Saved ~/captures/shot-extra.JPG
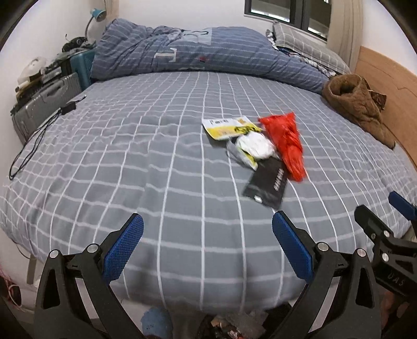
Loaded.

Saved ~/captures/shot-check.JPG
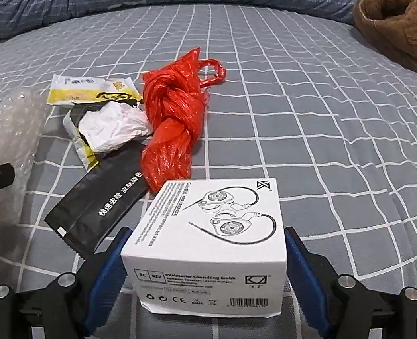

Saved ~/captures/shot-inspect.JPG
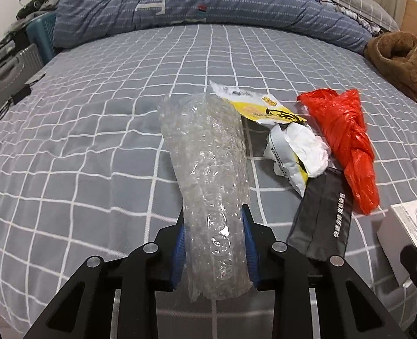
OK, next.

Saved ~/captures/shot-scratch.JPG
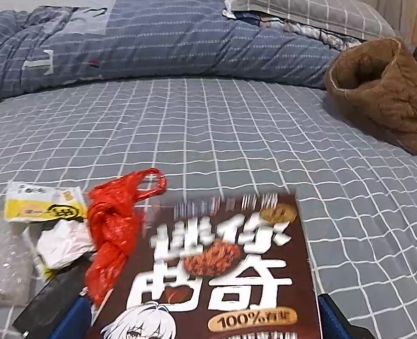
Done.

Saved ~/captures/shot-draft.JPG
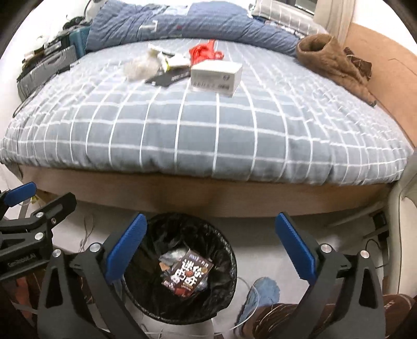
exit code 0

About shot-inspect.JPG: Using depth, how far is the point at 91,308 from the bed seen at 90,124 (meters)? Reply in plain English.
Roughly 0.250 metres.
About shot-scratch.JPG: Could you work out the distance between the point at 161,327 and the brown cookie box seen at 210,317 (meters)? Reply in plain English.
I'd say 0.019 metres.
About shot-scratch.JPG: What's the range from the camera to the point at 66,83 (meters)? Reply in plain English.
The camera is 0.845 metres from the point at 66,83.
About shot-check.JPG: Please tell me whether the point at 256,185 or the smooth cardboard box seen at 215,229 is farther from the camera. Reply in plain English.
The point at 256,185 is deeper.
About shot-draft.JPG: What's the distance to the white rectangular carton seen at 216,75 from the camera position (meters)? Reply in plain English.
I'd say 0.208 metres.
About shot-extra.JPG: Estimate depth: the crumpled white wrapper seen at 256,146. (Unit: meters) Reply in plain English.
It's roughly 0.268 metres from the lens.
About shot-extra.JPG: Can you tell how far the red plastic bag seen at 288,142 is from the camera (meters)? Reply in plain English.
Close to 0.265 metres.
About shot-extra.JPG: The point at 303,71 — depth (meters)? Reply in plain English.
Somewhere near 0.686 metres.
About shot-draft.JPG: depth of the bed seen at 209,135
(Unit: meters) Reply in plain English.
Around 0.196 metres.
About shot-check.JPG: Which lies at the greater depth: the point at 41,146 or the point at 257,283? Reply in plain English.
The point at 41,146 is the farther one.
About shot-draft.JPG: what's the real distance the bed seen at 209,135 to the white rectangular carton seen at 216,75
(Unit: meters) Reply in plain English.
About 0.098 metres.
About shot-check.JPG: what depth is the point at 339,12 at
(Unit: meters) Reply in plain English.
The point at 339,12 sits about 0.644 metres away.
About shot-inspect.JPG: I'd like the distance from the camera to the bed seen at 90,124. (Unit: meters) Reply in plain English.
The depth is 0.226 metres.
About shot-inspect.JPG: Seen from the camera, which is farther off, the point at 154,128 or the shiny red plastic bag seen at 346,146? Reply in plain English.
The point at 154,128 is deeper.
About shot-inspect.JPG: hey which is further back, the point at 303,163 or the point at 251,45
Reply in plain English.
The point at 251,45, I'd say.
